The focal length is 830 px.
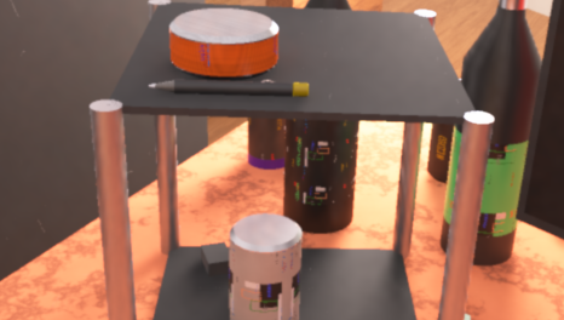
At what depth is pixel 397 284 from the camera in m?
0.903

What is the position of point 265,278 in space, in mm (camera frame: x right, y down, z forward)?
(-14, 106, 749)

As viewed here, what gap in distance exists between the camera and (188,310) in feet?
2.808

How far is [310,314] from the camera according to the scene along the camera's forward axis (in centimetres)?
85.2

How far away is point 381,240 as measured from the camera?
0.997 meters

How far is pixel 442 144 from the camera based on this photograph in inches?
43.72

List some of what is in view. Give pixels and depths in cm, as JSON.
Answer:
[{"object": "block", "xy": [216, 258], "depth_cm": 91.4}, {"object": "can", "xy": [224, 44], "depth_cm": 63.5}, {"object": "pen", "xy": [235, 87], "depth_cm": 61.9}, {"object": "bottle", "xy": [510, 100], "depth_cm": 85.9}]

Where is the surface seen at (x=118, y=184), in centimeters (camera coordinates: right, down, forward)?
(-11.8, 1.8, 61.7)

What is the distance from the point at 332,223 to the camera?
1.005m

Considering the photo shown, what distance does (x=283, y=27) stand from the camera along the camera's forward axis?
0.783m

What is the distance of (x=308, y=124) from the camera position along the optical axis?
0.950 meters
